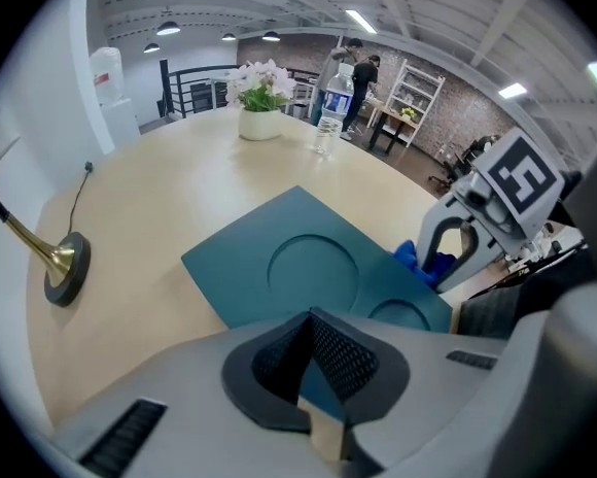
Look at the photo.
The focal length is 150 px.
Q: Say the depth of pixel (x=391, y=199). Roughly is fine. Say it as you would aloud.
A: Thirty-three centimetres
Q: What distance separates pixel (x=343, y=353) from the camera? Roughly is fine. Say it as you would aloud.
A: Seven centimetres
Q: Is it more than 7.5 centimetres from the camera to pixel (x=240, y=224)?
A: Yes
Q: What's the camera depth reading for pixel (x=284, y=220)? Roughly is fine. Say it as you would aloud.
A: Fifteen centimetres
Q: closer one? pixel (x=256, y=188) / pixel (x=331, y=313)
A: Pixel (x=331, y=313)
Q: Pixel (x=260, y=101) is how far from the camera? Roughly is fine. Say it as you would aloud.
A: Thirty centimetres
